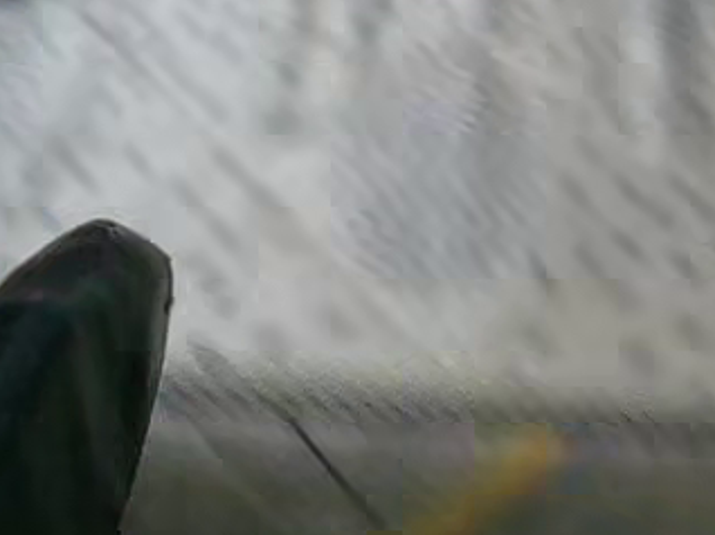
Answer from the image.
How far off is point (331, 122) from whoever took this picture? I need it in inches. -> 11.3 in or so.
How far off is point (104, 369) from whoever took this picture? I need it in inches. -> 3.2 in or so.
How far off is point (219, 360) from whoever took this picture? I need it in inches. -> 9.2 in or so.
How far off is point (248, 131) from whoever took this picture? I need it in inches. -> 11.1 in or so.
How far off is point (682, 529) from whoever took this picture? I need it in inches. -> 9.3 in or so.
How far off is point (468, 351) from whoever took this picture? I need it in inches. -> 9.4 in or so.
